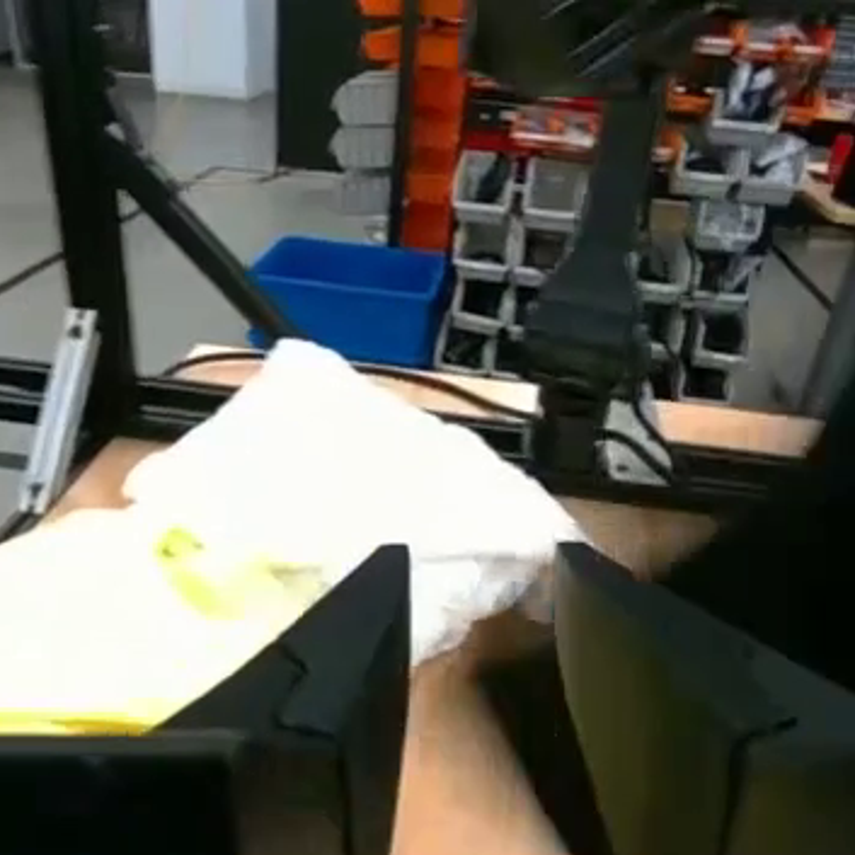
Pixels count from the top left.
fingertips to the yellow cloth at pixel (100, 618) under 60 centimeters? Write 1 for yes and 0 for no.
1
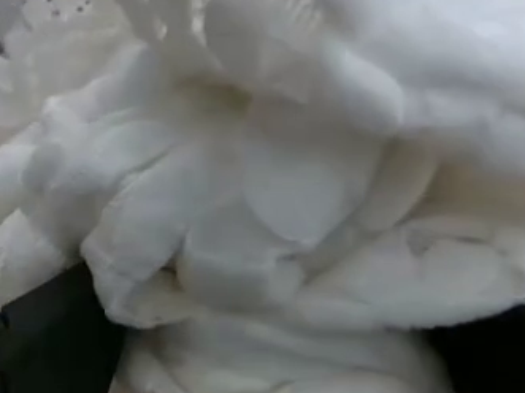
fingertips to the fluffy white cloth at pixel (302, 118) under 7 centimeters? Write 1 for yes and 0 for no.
1
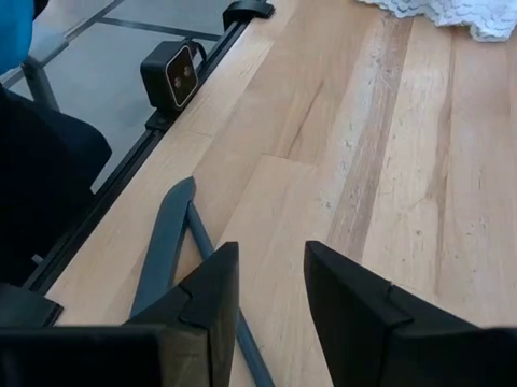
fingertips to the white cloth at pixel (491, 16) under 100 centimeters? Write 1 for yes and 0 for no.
1
